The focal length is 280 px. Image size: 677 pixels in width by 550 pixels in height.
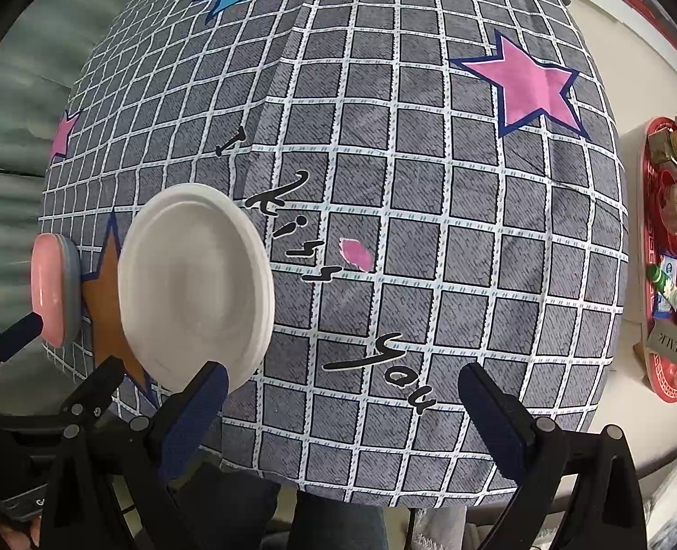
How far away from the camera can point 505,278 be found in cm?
20.3

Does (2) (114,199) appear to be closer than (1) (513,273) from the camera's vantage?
No

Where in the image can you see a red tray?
[659, 369]

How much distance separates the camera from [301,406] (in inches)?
9.81

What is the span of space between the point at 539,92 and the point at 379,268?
243 millimetres

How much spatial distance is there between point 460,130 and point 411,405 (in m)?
0.245

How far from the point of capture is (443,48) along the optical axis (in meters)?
0.194

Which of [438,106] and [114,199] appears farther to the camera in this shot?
[114,199]

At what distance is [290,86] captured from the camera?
23.2 centimetres

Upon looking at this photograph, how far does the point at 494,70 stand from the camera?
0.185 meters

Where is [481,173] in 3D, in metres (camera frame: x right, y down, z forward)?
(0.118, -0.084, 0.200)

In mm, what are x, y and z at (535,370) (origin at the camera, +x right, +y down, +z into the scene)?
(180, 87, 199)

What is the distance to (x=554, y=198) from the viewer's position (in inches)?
7.27

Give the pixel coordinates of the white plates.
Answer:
[193, 286]

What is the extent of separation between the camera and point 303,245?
9.49 inches

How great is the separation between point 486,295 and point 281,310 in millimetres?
179

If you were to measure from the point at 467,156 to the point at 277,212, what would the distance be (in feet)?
0.567

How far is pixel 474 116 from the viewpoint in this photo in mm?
196
